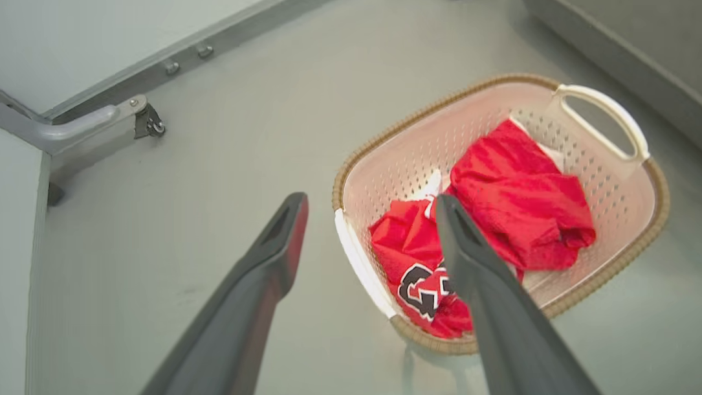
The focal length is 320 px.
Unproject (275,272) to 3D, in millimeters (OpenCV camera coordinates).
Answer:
(-19, 19, 81)

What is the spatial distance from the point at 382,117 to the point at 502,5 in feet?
1.206

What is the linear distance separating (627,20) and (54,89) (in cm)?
99.1

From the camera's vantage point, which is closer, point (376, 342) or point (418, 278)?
point (418, 278)

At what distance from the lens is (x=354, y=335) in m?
0.426

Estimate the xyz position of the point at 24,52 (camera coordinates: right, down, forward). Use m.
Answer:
(-0.599, -0.265, 0.557)

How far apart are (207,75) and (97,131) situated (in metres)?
0.249

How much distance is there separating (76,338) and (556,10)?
3.060ft

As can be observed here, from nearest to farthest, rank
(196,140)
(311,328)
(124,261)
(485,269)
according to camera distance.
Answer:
(485,269), (311,328), (124,261), (196,140)

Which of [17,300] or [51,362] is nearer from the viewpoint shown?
[17,300]

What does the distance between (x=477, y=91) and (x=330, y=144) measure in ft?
0.902

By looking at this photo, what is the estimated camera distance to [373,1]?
2.345 ft

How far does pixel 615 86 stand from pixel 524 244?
0.378m

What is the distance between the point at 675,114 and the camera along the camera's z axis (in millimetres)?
383

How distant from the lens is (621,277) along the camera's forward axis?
380 mm

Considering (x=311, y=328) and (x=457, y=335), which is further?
(x=311, y=328)

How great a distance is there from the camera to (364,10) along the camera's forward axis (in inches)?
27.87

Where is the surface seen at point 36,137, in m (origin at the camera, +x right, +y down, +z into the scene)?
(-0.565, -0.107, 0.559)

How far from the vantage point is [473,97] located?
0.368 m

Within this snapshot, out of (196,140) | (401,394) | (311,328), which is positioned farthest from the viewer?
(196,140)

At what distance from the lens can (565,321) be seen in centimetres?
37.5

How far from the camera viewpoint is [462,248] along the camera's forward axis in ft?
0.276

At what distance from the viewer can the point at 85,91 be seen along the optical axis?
658mm
